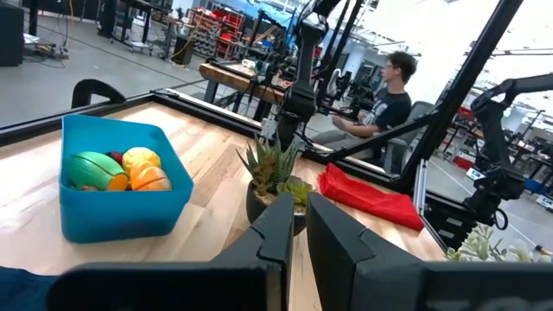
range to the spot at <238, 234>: 0.375 m
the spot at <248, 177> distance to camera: 0.540 m
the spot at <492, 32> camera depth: 0.626 m
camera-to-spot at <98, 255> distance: 0.272 m
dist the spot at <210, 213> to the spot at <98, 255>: 0.149 m
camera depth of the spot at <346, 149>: 0.764 m
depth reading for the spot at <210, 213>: 0.396 m
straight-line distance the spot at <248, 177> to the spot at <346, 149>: 0.337 m
